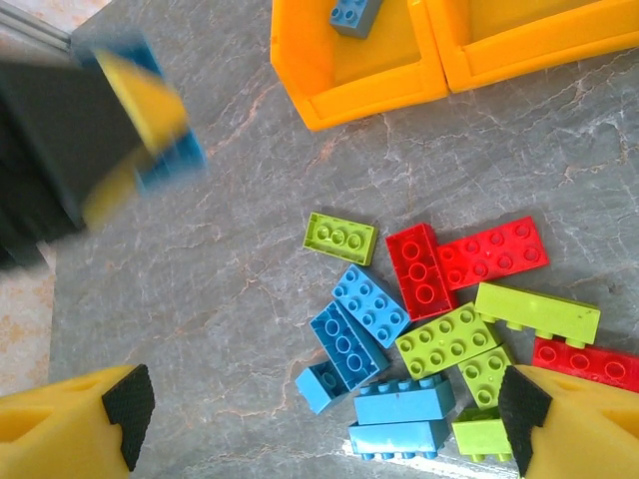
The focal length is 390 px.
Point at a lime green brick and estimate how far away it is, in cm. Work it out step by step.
Location: (340, 239)
Edge pixels: (336, 256), (345, 219)
Span in the image = sqrt((345 - 336)**2 + (256 - 219)**2) = 38 px
True span ~ 3.2 cm
Distance from the camera = focal length * true span / span in the image = 390 * 3.2 / 38 = 32.8 cm
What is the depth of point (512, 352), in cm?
25.8
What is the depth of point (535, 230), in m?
0.244
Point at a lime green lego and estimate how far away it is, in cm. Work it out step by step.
Location: (457, 336)
Edge pixels: (405, 362), (485, 323)
Span in the image = sqrt((485 - 405)**2 + (362 - 323)**2) = 89 px
True span ~ 6.2 cm
Distance from the camera = focal length * true span / span in the image = 390 * 6.2 / 89 = 27.2 cm
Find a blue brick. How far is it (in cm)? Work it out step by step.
Location: (357, 291)
Edge pixels: (343, 275), (401, 332)
Span in the image = sqrt((401 - 343)**2 + (332 - 275)**2) = 81 px
True span ~ 6.1 cm
Distance from the camera = focal length * true span / span in the image = 390 * 6.1 / 81 = 29.4 cm
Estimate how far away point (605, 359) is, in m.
0.215
